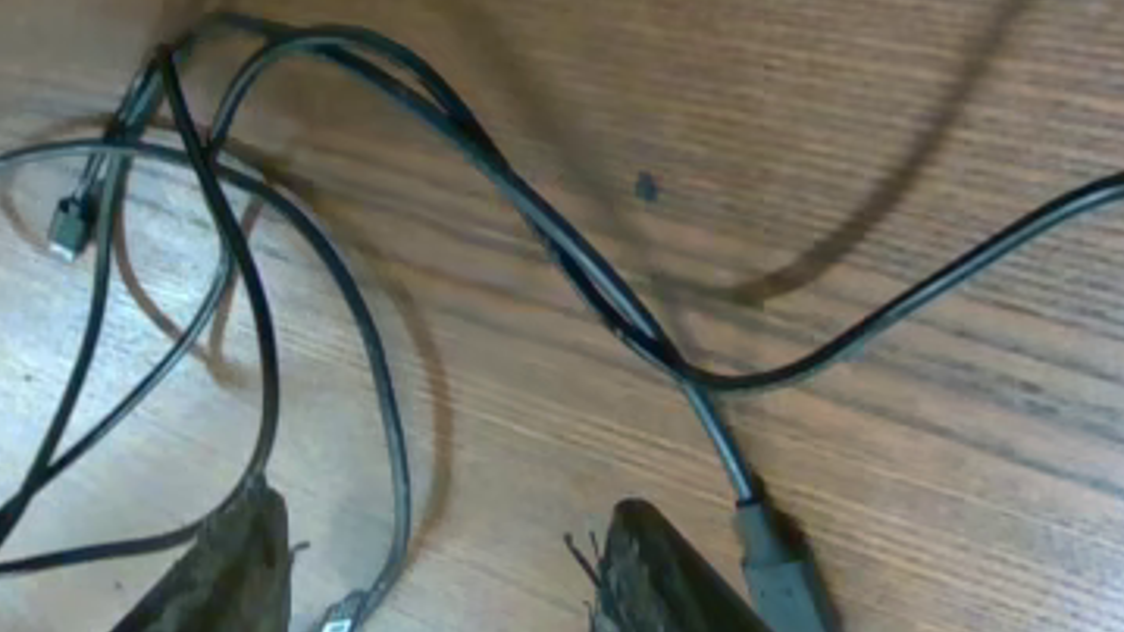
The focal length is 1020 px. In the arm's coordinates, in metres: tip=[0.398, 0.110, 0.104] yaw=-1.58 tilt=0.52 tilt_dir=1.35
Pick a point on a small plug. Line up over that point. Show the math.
Small plug: at (781, 567)
Where the gripper would land: (753, 195)
Gap right in the image ≈ 0.015 m
Gap up in the image ≈ -0.074 m
Image right, in the arm's axes = (cos(yaw), sin(yaw)) = (cos(-1.58), sin(-1.58)) = (-0.009, -1.000)
Image up, in the arm's axes = (-sin(yaw), cos(yaw)) = (1.000, -0.009)
Move = gap right · image right + gap up · image up = 0.015 · (-0.009, -1.000) + (-0.074) · (1.000, -0.009) = (-0.074, -0.014) m
Goal = tip + move = (0.398, 0.110) + (-0.074, -0.014) = (0.324, 0.096) m
Length of the move = √((-0.074)² + (-0.014)²) = 0.075 m
Lined up before moving (within 0.02 m)? 0.075 ≥ 0.02, so no
